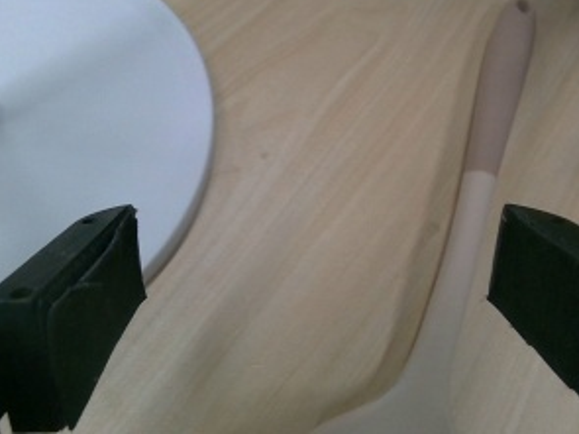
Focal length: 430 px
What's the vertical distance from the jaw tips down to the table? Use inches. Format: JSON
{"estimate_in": 2.8}
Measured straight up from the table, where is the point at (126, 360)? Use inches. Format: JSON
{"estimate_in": 0.0}
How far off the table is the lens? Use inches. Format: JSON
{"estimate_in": 6.9}
